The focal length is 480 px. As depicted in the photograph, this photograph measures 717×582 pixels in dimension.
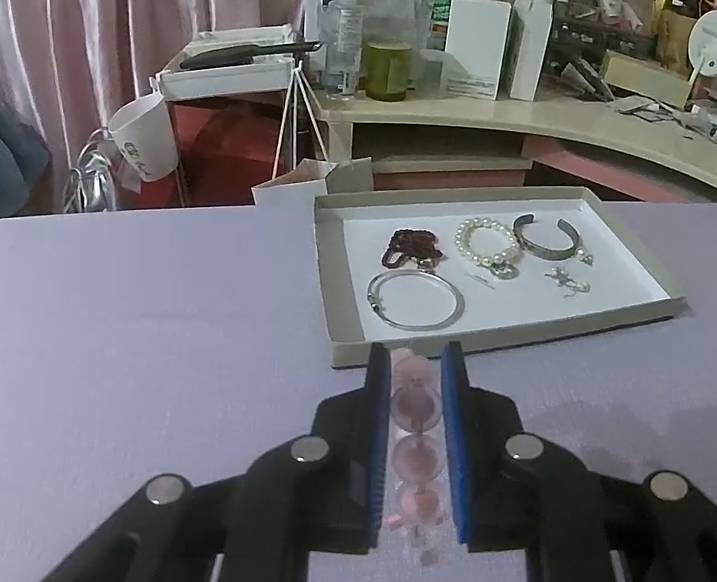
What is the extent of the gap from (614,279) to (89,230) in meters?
0.523

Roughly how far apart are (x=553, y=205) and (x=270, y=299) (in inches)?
12.26

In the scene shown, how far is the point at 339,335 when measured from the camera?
0.336 m

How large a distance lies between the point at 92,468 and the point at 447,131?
0.810 meters

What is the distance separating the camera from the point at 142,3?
2.604ft

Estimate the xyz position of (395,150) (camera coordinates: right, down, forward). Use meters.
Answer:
(0.062, -0.245, 0.801)

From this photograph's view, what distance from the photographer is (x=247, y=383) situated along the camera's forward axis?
308mm

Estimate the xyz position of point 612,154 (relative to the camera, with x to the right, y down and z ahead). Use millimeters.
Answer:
(471, -250, 764)

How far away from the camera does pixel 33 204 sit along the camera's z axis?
953mm

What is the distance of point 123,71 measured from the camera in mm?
891

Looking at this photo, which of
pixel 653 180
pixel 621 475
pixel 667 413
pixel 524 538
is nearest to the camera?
pixel 524 538

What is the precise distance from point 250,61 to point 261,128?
15.0 cm

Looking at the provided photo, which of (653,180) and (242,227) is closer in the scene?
(242,227)

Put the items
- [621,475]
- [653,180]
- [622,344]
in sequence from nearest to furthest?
[621,475]
[622,344]
[653,180]

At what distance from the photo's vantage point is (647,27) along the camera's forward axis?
0.911 m

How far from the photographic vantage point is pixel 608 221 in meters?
0.433

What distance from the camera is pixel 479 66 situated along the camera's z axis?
2.498 feet

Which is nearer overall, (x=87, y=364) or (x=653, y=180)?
(x=87, y=364)

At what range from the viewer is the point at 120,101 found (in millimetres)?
918

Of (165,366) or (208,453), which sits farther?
(165,366)

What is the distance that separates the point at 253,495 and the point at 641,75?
3.660ft

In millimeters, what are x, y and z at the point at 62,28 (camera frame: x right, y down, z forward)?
(-676, -543, 771)

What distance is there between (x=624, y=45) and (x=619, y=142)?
452 millimetres
